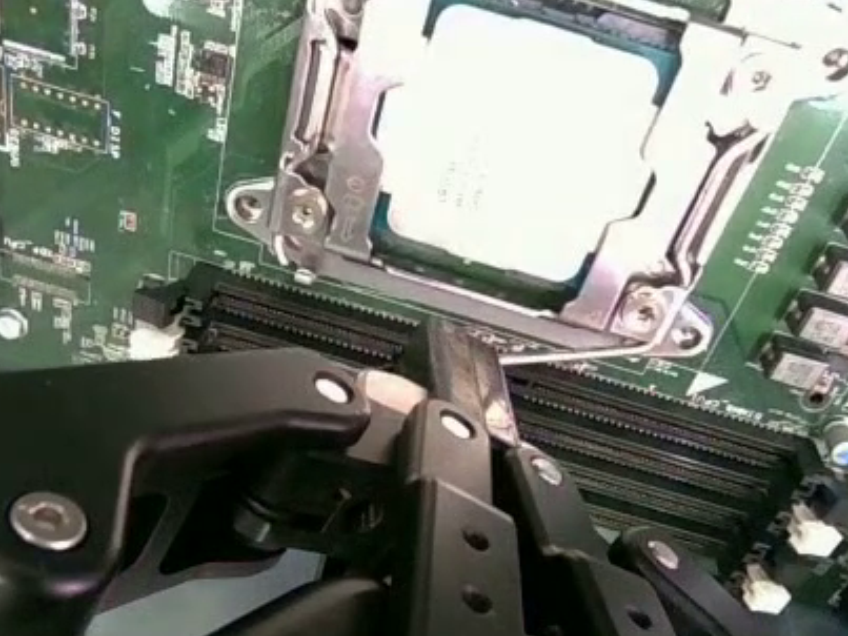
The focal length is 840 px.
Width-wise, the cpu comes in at 5 cm.
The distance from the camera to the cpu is 15 cm.
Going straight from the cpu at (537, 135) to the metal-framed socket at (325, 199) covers 4 cm.
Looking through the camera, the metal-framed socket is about 16 cm away.
